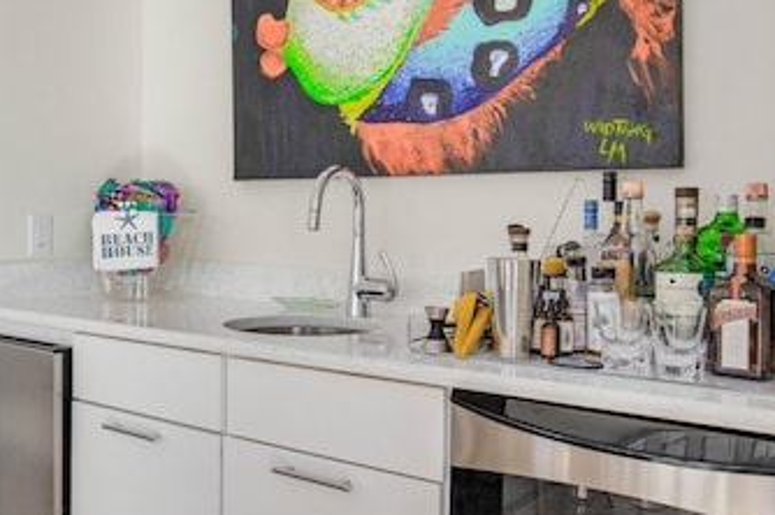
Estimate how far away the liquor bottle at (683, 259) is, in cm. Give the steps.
Edge pixels: (675, 188), (681, 303)
Actual size ~ 18.5 cm
Size in the image = sqrt((681 - 675)**2 + (303 - 188)**2) = 115 px
Focal length ~ 840 px
Distance = focal length * actual size / size in the image = 840 * 18.5 / 115 = 135.1 cm
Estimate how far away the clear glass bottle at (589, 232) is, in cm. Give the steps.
Edge pixels: (593, 198), (590, 266)
Actual size ~ 13.0 cm
Size in the image = sqrt((593 - 590)**2 + (266 - 198)**2) = 68 px
Distance = focal length * actual size / size in the image = 840 * 13.0 / 68 = 160.6 cm
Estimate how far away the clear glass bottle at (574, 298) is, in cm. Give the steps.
Edge pixels: (576, 243), (574, 353)
Actual size ~ 19.3 cm
Size in the image = sqrt((576 - 574)**2 + (353 - 243)**2) = 110 px
Distance = focal length * actual size / size in the image = 840 * 19.3 / 110 = 147.4 cm
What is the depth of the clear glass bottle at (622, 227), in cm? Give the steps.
Edge pixels: (617, 173), (623, 298)
Actual size ~ 22.3 cm
Size in the image = sqrt((623 - 617)**2 + (298 - 173)**2) = 125 px
Distance = focal length * actual size / size in the image = 840 * 22.3 / 125 = 149.9 cm
